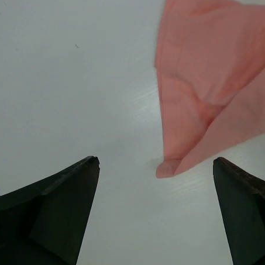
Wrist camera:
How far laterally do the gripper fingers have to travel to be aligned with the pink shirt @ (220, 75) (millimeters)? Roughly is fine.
Right 77 mm
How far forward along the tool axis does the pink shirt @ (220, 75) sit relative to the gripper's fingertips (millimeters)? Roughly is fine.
151 mm
